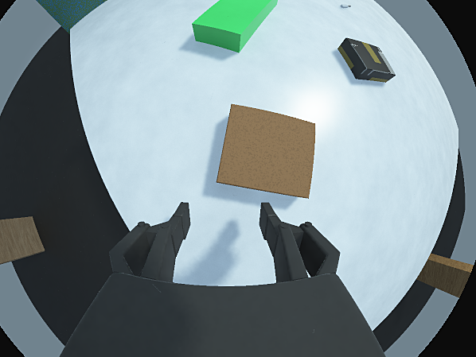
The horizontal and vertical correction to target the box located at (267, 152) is 0.036 meters right and 0.045 meters up.
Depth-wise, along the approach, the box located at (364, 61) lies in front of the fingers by 0.059 meters.
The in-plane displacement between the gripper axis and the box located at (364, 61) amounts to 0.197 meters right and 0.179 meters up.
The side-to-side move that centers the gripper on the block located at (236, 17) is 0.014 meters right.
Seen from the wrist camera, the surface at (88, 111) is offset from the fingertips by 0.189 meters left.
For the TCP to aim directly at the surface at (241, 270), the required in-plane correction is 0.018 meters right and 0.073 meters down.
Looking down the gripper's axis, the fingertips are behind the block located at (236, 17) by 0.071 meters.
